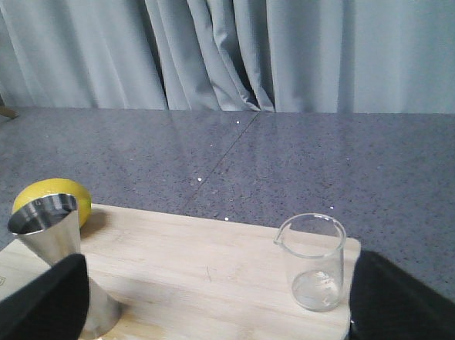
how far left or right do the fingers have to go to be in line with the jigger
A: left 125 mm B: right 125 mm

A: left 125 mm

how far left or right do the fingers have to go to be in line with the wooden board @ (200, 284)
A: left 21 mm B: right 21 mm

A: left 21 mm

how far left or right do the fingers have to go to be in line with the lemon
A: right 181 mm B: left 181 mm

B: left 181 mm

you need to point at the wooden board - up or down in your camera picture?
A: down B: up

A: down

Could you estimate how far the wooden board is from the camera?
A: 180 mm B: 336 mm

B: 336 mm

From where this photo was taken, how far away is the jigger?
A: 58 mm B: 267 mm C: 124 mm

B: 267 mm

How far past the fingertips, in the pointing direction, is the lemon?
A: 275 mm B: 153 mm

A: 275 mm

